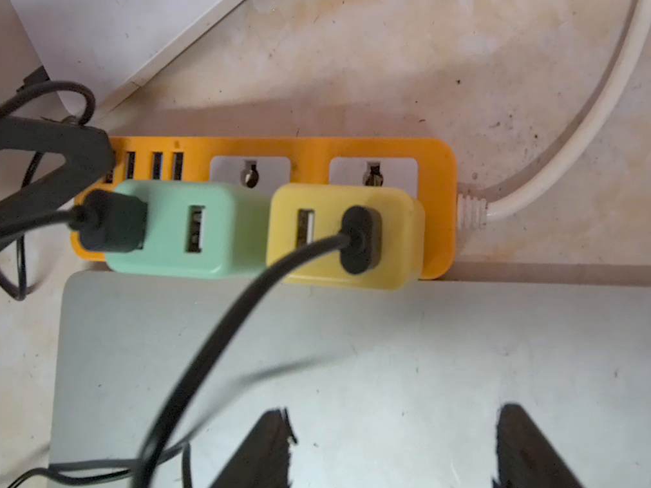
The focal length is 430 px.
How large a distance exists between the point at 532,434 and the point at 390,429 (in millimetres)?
94

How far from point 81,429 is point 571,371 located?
0.21 metres

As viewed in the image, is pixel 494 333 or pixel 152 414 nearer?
pixel 494 333

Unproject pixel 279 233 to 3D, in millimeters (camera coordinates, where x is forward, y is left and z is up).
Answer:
(126, 12, 3)

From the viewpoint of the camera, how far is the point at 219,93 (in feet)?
0.71

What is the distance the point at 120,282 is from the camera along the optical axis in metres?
0.21

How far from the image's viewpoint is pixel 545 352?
15.7 cm

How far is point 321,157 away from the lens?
16.9 centimetres

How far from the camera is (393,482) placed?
172 millimetres

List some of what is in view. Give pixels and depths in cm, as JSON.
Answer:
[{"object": "silver Apple laptop", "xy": [634, 420], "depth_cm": 14.7}, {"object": "orange power strip", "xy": [434, 168], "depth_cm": 15.6}]

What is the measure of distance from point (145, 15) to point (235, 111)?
61 millimetres

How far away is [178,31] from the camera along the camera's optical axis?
208 millimetres

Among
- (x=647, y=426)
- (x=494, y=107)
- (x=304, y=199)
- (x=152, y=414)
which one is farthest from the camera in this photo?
(x=152, y=414)

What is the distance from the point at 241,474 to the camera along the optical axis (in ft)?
0.28

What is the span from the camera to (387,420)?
0.568 feet

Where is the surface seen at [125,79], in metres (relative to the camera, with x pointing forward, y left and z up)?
(0.216, 0.094, 0.074)

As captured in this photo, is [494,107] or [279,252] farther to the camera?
[494,107]
